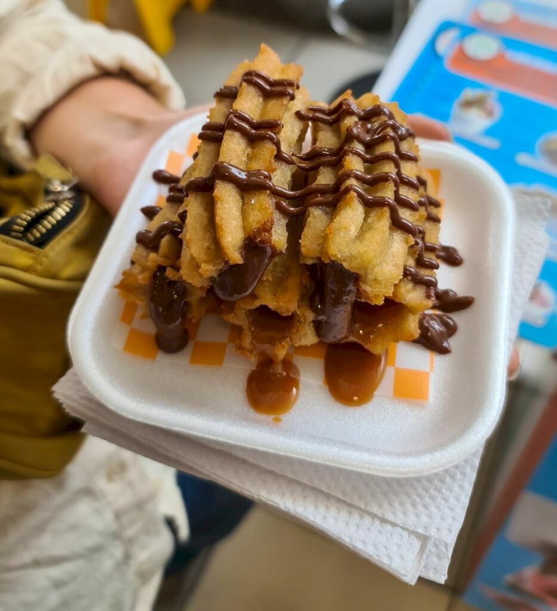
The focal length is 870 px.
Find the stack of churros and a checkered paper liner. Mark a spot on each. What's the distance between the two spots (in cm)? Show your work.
Stack of churros: at (297, 233), depth ~ 28.4 cm
Checkered paper liner: at (223, 334), depth ~ 31.7 cm
Offset in the image plane ~ 4.3 cm
Depth offset = 31.7 - 28.4 = 3.3 cm
Total distance = sqrt(offset in the image plane**2 + depth offset**2) = sqrt(4.3**2 + 3.3**2) = 5.4 cm
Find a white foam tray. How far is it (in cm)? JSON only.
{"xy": [316, 409], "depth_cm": 30.0}
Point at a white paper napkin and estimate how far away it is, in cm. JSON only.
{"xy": [325, 490], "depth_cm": 29.3}
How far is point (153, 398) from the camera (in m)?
0.301
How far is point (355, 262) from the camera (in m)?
0.265
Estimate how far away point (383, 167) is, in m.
0.286
